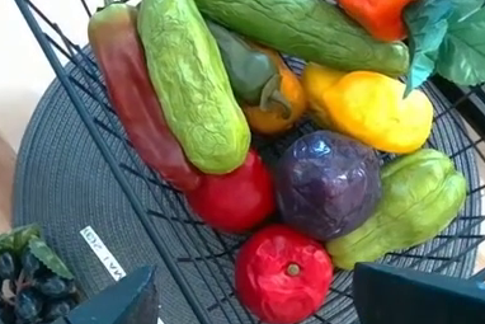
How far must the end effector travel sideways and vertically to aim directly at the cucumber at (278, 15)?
right 27 mm and up 80 mm

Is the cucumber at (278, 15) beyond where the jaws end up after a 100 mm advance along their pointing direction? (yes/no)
yes

